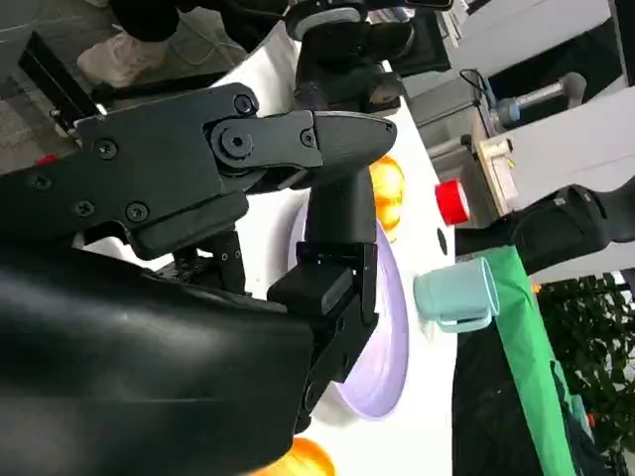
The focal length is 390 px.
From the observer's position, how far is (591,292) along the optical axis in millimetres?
3389

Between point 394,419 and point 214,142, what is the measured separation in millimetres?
366

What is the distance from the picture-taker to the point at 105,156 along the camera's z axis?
0.07 meters

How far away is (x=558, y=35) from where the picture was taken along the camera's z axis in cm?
188.0

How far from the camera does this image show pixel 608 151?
165.4 centimetres

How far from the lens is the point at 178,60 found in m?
1.21

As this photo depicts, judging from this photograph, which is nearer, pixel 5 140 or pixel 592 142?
pixel 5 140

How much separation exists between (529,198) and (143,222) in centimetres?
208.0

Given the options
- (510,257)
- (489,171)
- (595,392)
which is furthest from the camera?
(595,392)

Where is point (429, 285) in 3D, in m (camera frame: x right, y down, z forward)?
(0.150, 0.059, 0.525)

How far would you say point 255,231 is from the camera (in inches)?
10.66

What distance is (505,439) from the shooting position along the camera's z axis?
74.8 cm

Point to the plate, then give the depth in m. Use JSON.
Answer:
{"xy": [391, 366], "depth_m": 0.363}

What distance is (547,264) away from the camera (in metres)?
1.28

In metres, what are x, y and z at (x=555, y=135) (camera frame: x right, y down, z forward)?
(1.053, -0.473, 1.710)

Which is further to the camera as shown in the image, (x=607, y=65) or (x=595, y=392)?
(x=595, y=392)

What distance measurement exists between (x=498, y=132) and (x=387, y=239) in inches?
69.79

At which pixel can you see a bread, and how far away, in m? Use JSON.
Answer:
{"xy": [387, 192], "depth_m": 0.423}

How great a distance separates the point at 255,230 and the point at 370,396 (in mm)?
173
